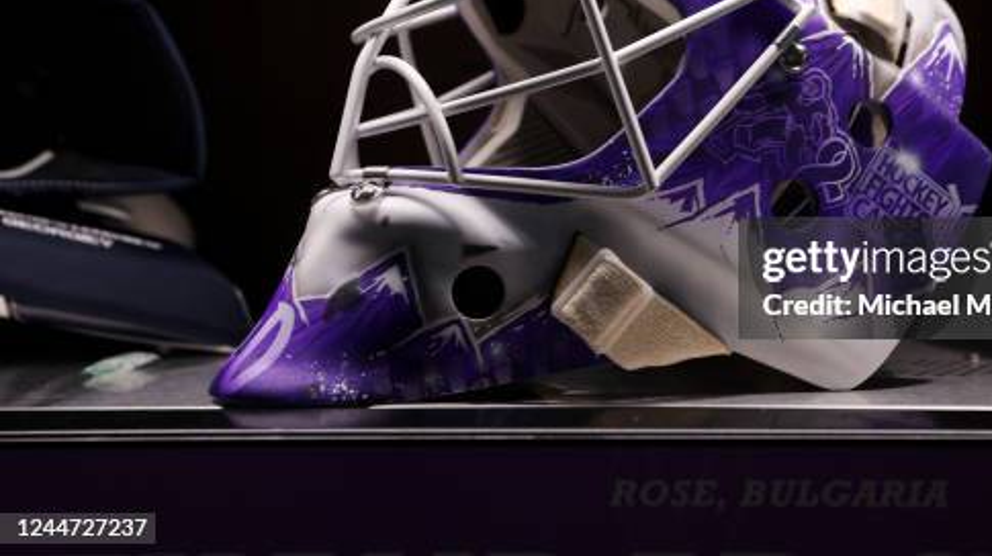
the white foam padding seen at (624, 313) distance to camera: 64 centimetres
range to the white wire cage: 61 centimetres
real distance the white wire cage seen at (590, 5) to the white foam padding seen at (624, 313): 13 centimetres
